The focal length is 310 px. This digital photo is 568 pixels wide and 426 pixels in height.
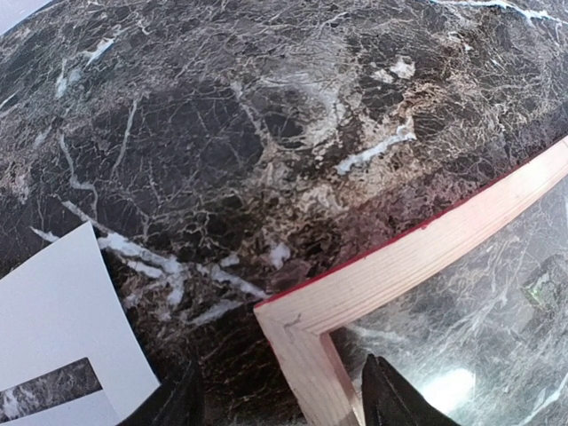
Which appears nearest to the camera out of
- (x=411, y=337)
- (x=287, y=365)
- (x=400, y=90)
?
(x=287, y=365)

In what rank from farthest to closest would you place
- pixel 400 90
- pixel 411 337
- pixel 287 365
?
1. pixel 400 90
2. pixel 411 337
3. pixel 287 365

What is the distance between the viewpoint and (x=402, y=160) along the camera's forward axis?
121 mm

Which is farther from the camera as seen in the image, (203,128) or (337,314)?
(203,128)

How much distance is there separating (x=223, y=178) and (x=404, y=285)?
77 mm

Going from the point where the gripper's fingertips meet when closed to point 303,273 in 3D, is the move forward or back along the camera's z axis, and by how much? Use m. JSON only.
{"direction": "forward", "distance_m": 0.019}

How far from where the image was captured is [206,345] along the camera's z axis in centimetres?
10.5

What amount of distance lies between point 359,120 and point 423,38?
2.92 inches

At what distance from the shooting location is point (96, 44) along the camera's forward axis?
0.129 metres

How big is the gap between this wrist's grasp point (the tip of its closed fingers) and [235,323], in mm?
26

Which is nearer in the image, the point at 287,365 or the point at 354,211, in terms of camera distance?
the point at 287,365

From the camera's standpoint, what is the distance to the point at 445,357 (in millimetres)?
106

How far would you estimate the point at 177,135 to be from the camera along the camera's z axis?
120 mm

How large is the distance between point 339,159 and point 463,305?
0.083 m

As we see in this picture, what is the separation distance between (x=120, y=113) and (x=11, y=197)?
7.2 centimetres

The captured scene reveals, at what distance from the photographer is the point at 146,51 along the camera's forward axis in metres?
0.128

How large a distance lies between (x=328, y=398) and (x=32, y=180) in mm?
157

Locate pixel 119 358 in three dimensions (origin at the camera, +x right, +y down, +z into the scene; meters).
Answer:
(-0.062, 0.057, 0.100)

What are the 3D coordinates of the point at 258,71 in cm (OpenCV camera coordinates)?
(-0.8, -6.4, 12.7)

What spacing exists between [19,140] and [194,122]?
3.99 inches

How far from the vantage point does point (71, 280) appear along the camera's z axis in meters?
0.105

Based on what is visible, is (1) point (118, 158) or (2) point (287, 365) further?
(1) point (118, 158)

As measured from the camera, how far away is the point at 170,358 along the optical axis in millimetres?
103

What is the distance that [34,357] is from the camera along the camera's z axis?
98 millimetres

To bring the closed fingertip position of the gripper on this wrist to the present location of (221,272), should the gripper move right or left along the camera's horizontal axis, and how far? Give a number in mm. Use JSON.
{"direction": "left", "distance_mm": 23}

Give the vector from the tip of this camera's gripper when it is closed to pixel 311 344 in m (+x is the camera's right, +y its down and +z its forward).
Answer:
(0.009, -0.014, -0.004)

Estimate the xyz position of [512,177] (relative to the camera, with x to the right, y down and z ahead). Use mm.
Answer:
(98, -15, 99)
